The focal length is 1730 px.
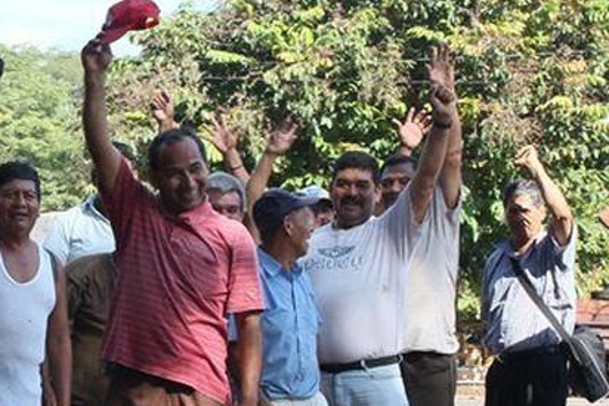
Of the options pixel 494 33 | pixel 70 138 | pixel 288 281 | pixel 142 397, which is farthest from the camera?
pixel 70 138

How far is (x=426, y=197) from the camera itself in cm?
825

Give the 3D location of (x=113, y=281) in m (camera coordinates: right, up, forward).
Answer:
(-0.94, -0.38, 8.48)

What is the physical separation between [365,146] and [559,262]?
2013cm

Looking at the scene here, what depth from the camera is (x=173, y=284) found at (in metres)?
6.28

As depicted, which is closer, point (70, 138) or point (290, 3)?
point (290, 3)

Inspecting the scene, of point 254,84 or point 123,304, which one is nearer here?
point 123,304

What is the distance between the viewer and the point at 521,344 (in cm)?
958

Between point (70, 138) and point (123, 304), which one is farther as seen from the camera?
point (70, 138)

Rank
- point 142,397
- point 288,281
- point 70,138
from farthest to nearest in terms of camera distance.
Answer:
point 70,138 > point 288,281 > point 142,397

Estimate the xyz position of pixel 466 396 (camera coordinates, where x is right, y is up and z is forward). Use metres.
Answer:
(2.51, -3.00, 26.88)

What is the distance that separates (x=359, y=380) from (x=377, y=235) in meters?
0.71

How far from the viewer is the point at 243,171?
30.9 ft

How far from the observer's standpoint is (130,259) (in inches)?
250

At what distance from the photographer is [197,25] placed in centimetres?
3100

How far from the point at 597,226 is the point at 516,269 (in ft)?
70.8

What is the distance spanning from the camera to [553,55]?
30314mm

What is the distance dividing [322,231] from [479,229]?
2153 cm

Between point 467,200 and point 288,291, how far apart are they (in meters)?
22.3

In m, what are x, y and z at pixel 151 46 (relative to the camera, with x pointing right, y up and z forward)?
(-2.77, 2.84, 31.25)

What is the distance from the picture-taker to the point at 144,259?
20.7ft

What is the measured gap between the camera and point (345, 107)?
29.5 m

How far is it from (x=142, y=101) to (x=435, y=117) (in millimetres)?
22586
